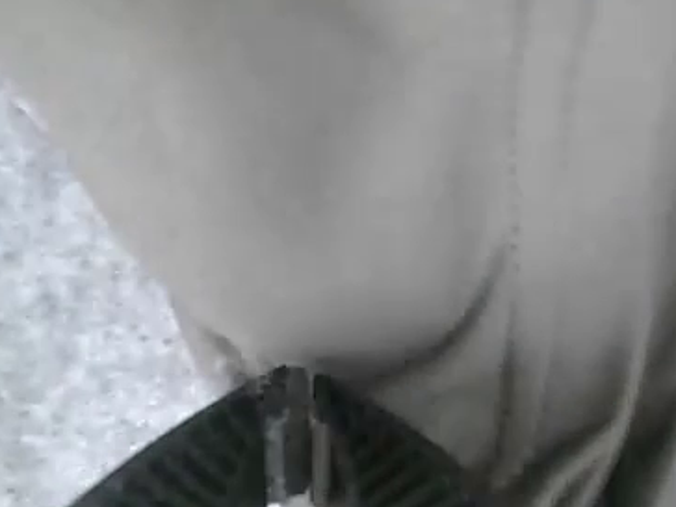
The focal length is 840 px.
Of pixel x=511, y=351 and pixel x=136, y=498, the shallower in depth is pixel x=136, y=498.
Pixel x=0, y=10 appears at a camera distance of eleven centimetres.
Pixel x=552, y=376 appears at a camera distance of thirteen centimetres.
